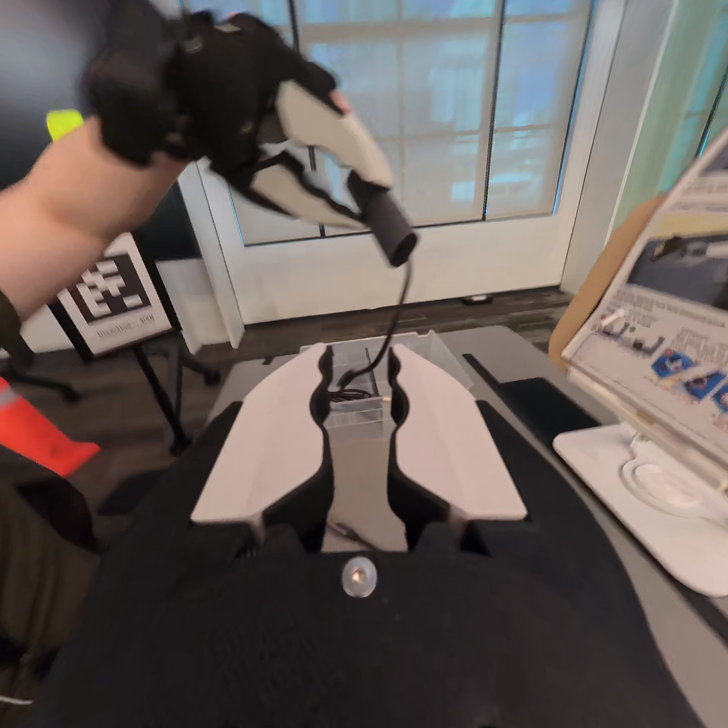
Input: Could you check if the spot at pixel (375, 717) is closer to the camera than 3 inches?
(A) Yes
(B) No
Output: A
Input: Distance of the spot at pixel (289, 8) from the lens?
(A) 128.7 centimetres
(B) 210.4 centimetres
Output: B
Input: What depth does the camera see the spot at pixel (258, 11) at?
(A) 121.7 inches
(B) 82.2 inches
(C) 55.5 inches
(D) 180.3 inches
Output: B
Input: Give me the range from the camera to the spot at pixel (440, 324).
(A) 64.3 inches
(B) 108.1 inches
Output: B
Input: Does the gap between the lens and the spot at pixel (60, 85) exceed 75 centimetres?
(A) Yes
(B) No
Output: A
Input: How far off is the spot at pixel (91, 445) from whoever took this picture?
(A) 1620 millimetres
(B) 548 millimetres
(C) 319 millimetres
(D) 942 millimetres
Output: A
